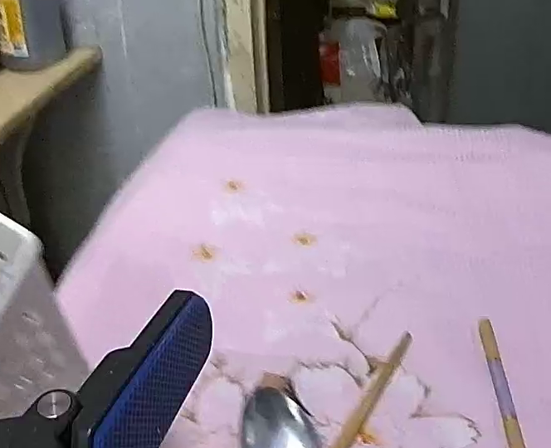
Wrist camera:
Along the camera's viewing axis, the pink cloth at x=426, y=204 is 358 mm out.
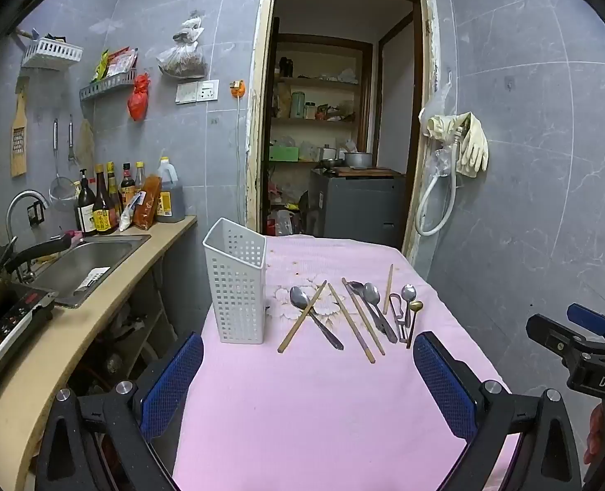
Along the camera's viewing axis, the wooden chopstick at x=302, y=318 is 434 mm out.
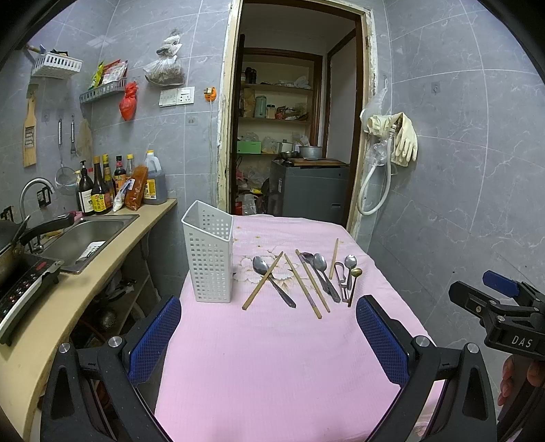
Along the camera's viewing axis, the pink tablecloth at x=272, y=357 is 270 mm out.
